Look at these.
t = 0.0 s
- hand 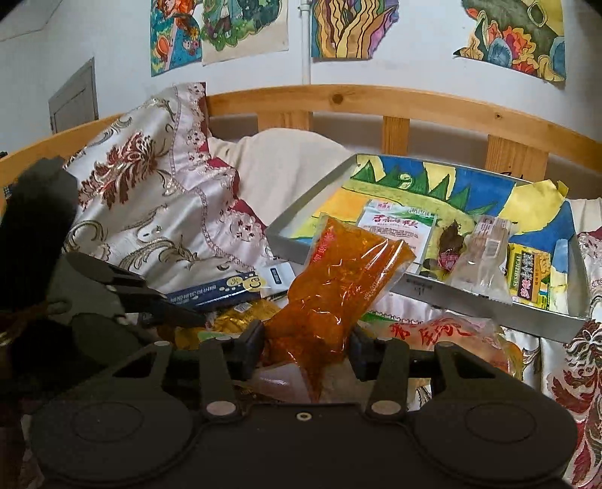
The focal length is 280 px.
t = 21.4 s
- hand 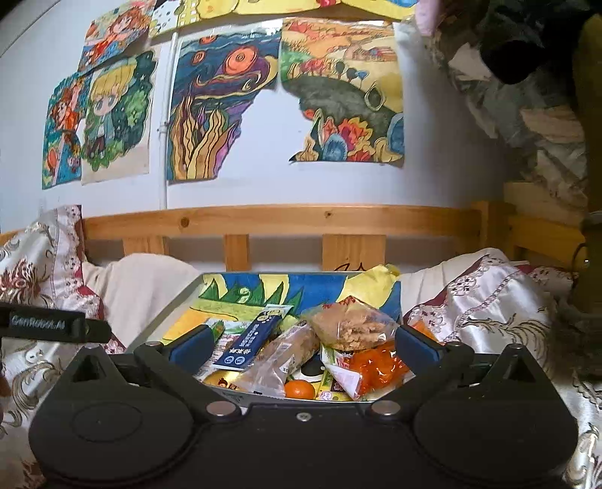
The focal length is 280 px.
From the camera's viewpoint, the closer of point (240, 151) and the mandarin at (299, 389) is the mandarin at (299, 389).
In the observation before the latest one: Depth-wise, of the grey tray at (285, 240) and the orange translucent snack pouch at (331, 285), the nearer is the orange translucent snack pouch.
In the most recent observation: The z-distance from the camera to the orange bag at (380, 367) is 25.3 cm.
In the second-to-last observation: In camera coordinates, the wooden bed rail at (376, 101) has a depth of 41.7 cm.
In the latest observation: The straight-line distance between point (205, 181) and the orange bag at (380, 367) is 51.0 cm.
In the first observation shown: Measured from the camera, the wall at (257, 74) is 53.9 cm away.
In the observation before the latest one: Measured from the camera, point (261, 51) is 50.5 cm away.
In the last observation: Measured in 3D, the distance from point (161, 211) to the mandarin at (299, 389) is 45.9 cm.
